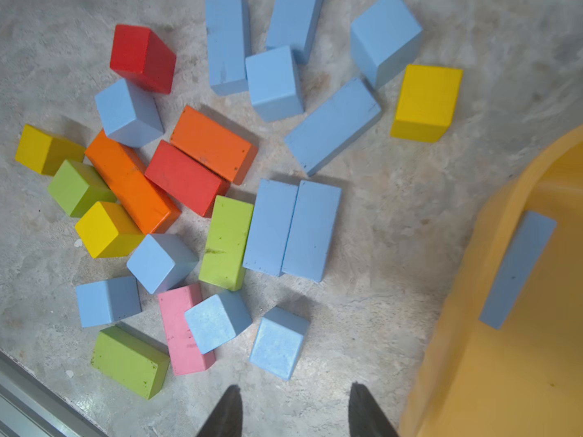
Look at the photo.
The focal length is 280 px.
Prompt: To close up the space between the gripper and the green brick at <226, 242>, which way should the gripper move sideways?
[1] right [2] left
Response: [2]

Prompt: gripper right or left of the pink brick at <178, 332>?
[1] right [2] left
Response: [1]

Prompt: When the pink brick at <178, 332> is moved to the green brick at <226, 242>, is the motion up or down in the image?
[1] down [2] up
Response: [2]

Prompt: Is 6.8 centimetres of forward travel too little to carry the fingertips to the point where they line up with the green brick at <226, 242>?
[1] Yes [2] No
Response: [1]

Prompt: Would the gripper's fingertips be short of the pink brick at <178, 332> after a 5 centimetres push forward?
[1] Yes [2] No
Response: [1]

